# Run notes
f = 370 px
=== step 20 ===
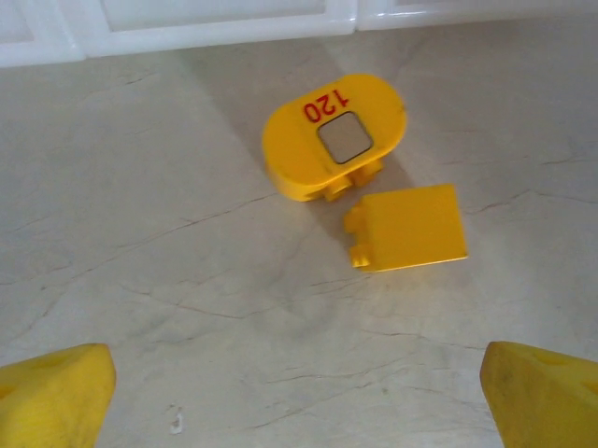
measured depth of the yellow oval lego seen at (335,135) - 153 mm
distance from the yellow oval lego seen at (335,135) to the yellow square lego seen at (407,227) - 48 mm
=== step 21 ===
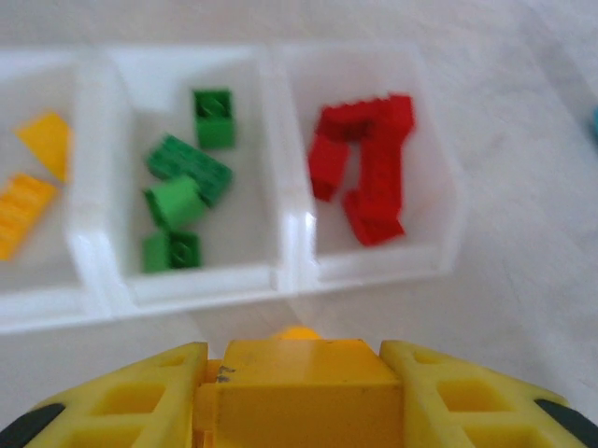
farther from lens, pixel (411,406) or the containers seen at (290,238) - the containers seen at (290,238)
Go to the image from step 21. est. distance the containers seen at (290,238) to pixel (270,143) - 65 mm
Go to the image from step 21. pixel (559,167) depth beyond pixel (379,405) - 292 mm
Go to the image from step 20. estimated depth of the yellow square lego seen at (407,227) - 149 mm
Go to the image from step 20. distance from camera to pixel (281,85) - 189 mm
